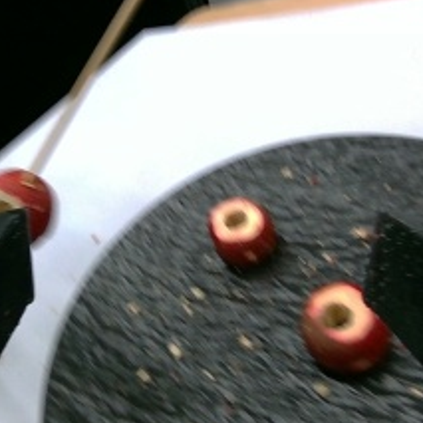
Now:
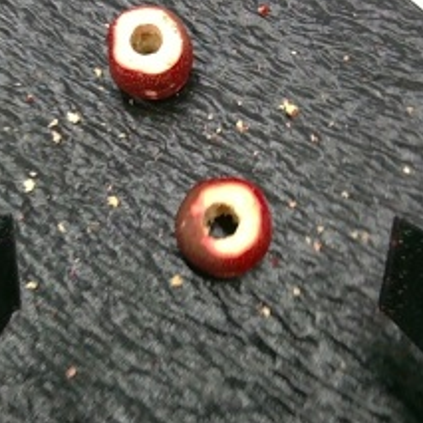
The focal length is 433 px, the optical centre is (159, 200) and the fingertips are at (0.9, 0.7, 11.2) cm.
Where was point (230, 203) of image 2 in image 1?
[338, 300]
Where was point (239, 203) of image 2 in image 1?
[345, 298]
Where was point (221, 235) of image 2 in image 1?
[340, 326]
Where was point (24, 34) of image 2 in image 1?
[150, 254]
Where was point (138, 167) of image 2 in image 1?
[258, 313]
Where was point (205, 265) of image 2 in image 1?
[338, 357]
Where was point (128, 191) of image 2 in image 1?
[255, 332]
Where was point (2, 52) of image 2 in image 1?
[135, 273]
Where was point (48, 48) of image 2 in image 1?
[169, 257]
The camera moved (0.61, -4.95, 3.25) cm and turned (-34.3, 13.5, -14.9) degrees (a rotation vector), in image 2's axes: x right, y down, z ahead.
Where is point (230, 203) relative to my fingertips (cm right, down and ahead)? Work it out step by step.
Same point in image 1: (338, 300)
Lens distortion: small
Corrected for the turn = (338, 300) rotated by (34.3, -13.5, 14.9) degrees = (232, 64)
Disparity in y = 64 - 203 = -139 px
Pixels from centre = 64 - 200 = -136 px
Depth = (focal length * move down - pixels from centre * move ahead) / disparity = (433 * (-4.95) - (-136) * 3.25) / (-139) = (-2143.35 - (-442)) / (-139) = -1701.35 / (-139) = 12.2 cm
Right of the camera = (x - centre x) * depth / focal length = (230 - 159) * 12.2 / 433 = 2.0 cm
Down from the camera = (y - centre y) * depth / focal length = (203 - 200) * 12.2 / 433 = 0.1 cm
From the fingertips = (right, down, depth) - fingertips = (2.0, 0.1, 12.2) - (0.9, 0.7, 11.2) = (1.1, -0.6, 1.0) cm
Would the fingertips close on that exact spot? maybe
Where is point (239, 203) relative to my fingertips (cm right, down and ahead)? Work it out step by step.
Same point in image 1: (345, 298)
Lens distortion: small
Corrected for the turn = (345, 298) rotated by (34.3, -13.5, 14.9) degrees = (239, 64)
Disparity in y = 64 - 203 = -139 px
Pixels from centre = 64 - 200 = -136 px
Depth = (focal length * move down - pixels from centre * move ahead) / disparity = (433 * (-4.95) - (-136) * 3.25) / (-139) = (-2143.35 - (-442)) / (-139) = -1701.35 / (-139) = 12.2 cm
Right of the camera = (x - centre x) * depth / focal length = (239 - 159) * 12.2 / 433 = 2.3 cm
Down from the camera = (y - centre y) * depth / focal length = (203 - 200) * 12.2 / 433 = 0.1 cm
From the fingertips = (right, down, depth) - fingertips = (2.3, 0.1, 12.2) - (0.9, 0.7, 11.2) = (1.4, -0.6, 1.0) cm
Would the fingertips close on that exact spot? maybe
